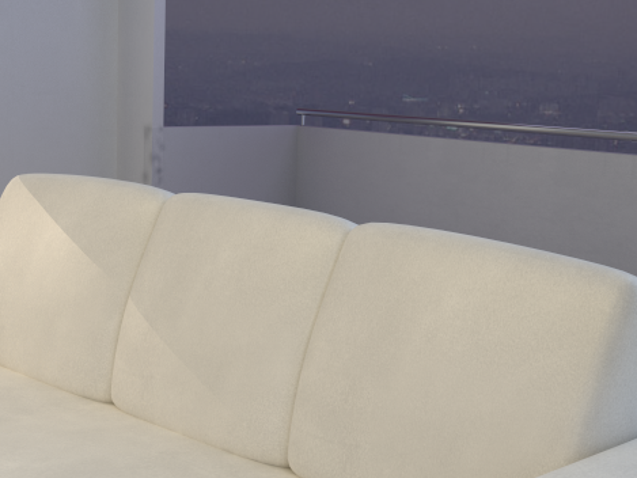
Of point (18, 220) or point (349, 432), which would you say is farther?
point (18, 220)

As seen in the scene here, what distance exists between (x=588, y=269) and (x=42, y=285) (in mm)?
1440

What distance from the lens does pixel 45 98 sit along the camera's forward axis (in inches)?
258

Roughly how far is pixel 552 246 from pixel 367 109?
3.96m

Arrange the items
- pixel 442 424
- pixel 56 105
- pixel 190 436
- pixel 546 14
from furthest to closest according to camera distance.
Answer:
1. pixel 546 14
2. pixel 56 105
3. pixel 190 436
4. pixel 442 424

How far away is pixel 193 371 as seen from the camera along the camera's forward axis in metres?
2.48

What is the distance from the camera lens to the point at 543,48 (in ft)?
32.1

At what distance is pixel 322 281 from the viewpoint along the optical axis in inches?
93.0

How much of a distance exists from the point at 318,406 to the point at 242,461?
23cm

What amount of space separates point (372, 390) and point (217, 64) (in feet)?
26.5

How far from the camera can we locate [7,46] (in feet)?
20.9

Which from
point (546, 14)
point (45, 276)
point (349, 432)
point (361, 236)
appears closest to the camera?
point (349, 432)

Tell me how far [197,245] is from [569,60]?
7.69 meters

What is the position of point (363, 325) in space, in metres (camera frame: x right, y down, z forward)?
(0.08, 0.16, 2.21)

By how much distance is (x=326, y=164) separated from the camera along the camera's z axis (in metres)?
7.35

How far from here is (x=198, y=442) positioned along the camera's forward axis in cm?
246

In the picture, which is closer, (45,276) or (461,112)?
(45,276)

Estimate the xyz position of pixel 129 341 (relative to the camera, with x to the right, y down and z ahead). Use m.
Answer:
(-0.42, 0.23, 2.65)

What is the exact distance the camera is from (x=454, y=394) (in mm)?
2034

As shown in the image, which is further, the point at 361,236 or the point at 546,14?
the point at 546,14

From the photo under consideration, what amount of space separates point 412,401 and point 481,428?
15cm

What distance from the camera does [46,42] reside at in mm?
6524

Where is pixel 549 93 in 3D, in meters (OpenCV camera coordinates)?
(1.88, -1.19, 9.82)
